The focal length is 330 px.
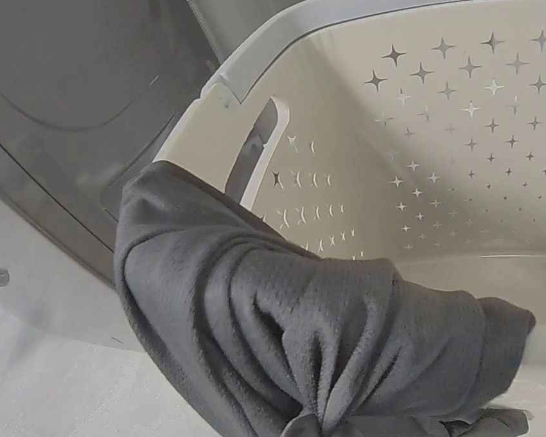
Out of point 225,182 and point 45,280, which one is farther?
point 45,280

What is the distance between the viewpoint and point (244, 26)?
1.975 feet

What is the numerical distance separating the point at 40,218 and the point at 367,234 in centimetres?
32.4

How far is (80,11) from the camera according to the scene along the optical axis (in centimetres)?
28.9

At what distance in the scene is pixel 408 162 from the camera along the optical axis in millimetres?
315

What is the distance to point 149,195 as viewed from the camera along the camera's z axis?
5.13 inches

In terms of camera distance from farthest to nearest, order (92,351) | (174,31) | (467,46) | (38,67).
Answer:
(92,351), (174,31), (38,67), (467,46)

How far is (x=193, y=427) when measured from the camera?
1.377 feet

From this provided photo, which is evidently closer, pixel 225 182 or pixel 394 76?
pixel 225 182

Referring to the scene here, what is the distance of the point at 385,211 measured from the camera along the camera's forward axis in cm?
37.0

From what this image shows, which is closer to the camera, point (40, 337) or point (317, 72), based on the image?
point (317, 72)

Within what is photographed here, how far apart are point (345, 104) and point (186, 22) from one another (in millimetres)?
311

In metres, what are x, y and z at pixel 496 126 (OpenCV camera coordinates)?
(0.197, -0.086, 0.255)

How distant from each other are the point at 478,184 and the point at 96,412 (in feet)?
2.24

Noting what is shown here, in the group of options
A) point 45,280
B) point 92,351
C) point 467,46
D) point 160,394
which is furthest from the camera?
point 92,351

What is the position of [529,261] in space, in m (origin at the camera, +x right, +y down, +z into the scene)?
(0.333, 0.053, 0.356)

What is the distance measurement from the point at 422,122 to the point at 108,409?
0.63 m

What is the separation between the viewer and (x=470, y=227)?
0.36m

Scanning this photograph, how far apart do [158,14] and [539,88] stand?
0.44 metres

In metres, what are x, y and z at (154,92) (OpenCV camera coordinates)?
(-0.144, -0.151, 0.384)

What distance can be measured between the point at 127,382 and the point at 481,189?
60.6cm

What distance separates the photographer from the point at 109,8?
0.32 meters

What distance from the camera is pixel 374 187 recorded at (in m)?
0.34
